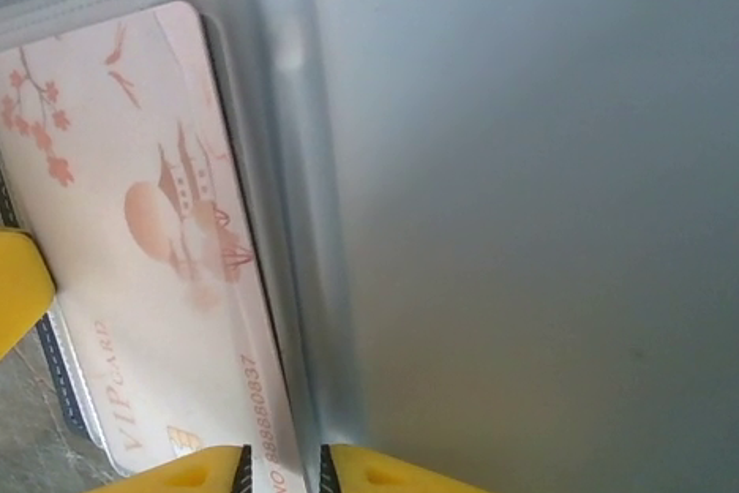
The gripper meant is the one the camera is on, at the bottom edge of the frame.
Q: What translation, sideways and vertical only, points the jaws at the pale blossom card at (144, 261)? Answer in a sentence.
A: Move 2.4 cm left and 2.4 cm up to align with the pale blossom card at (144, 261).
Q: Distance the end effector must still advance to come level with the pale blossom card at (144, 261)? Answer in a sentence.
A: The pale blossom card at (144, 261) is 2.2 cm ahead.
